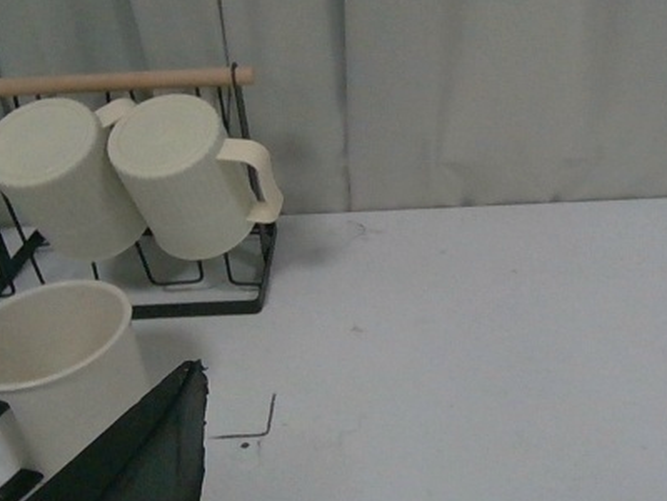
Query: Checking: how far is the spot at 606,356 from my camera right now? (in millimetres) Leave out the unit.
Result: 464
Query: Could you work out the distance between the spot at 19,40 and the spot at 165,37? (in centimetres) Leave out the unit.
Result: 12.4
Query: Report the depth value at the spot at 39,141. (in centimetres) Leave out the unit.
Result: 44.6
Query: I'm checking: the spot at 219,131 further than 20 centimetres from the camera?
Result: yep
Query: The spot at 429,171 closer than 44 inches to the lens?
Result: yep
